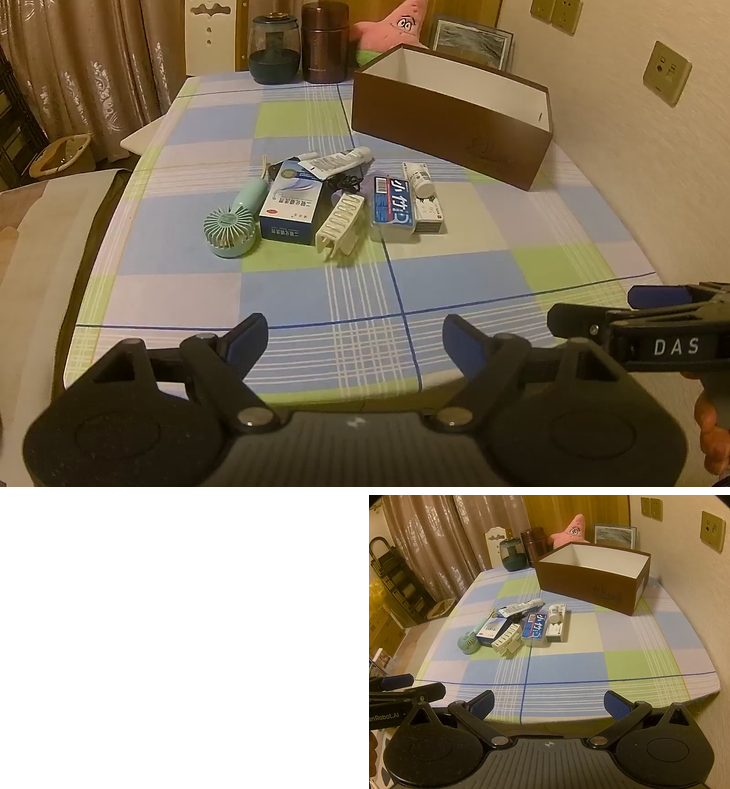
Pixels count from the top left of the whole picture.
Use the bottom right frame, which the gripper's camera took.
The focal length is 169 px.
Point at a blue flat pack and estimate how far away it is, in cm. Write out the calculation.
Pixel: (535, 628)
Opposite edges: (524, 627), (545, 632)
Size in pixels = √((545 − 524)² + (632 − 627)²) = 22 px
Real size ≈ 5.4 cm
Depth = focal length × real size ÷ size in pixels = 169 × 5.4 ÷ 22 = 41.5 cm
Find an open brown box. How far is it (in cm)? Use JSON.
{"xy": [591, 590], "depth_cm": 44.8}
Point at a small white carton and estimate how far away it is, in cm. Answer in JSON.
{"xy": [555, 631], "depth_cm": 40.1}
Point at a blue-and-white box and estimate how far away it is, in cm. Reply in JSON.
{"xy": [491, 631], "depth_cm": 42.7}
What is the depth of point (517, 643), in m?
0.419
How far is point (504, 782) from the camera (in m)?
0.036
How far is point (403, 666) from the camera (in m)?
0.894
